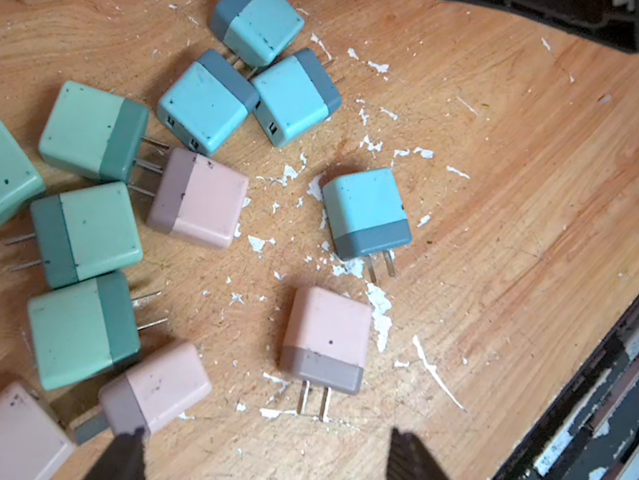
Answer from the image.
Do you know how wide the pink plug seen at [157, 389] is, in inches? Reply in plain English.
The breadth of the pink plug seen at [157, 389] is about 1.0 in.
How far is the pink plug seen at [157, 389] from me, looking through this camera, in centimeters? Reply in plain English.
From the viewpoint of this photo, the pink plug seen at [157, 389] is 21.2 cm away.
